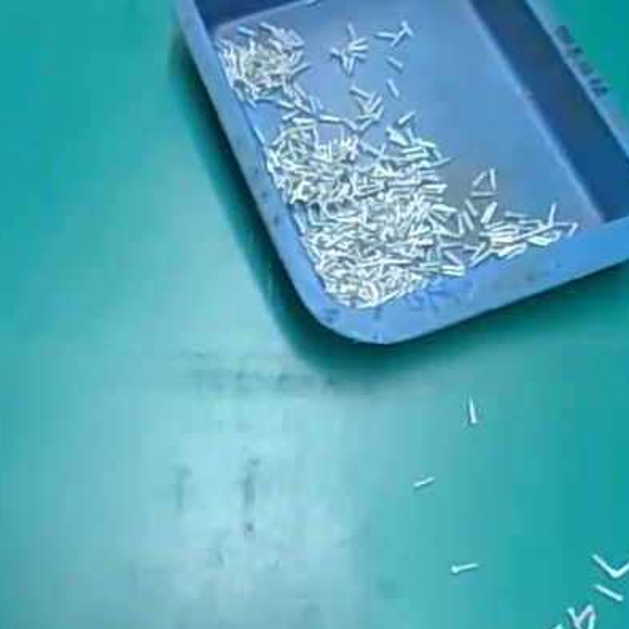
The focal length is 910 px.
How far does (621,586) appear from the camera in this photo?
266 mm

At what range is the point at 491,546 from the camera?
267 mm

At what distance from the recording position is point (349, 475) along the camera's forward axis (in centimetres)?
27.1

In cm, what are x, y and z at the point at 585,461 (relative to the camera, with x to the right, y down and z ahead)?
(8.0, 4.3, 27.9)

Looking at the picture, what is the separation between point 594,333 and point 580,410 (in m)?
0.026

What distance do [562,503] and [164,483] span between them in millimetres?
117

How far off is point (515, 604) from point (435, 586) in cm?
2.2

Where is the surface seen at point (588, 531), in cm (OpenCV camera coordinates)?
(7.9, 6.2, 27.2)

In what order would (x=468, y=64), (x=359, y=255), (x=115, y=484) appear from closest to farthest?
(x=115, y=484)
(x=359, y=255)
(x=468, y=64)

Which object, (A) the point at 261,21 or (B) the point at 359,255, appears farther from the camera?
(A) the point at 261,21

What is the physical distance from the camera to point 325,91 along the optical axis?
31.8cm

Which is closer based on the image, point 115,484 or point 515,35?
point 115,484

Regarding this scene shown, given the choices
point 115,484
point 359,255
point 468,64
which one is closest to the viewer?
point 115,484

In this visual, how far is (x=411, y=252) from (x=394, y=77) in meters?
0.069

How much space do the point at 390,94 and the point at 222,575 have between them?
170mm

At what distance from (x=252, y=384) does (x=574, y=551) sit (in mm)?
104

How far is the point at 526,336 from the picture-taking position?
11.49 inches

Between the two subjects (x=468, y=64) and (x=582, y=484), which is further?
(x=468, y=64)

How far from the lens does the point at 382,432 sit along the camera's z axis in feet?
0.908

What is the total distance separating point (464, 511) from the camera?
27.0 centimetres

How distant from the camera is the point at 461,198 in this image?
0.991ft

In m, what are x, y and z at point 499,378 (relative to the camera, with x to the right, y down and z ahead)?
(0.057, 0.019, 0.286)

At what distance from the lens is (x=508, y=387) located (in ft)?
0.936
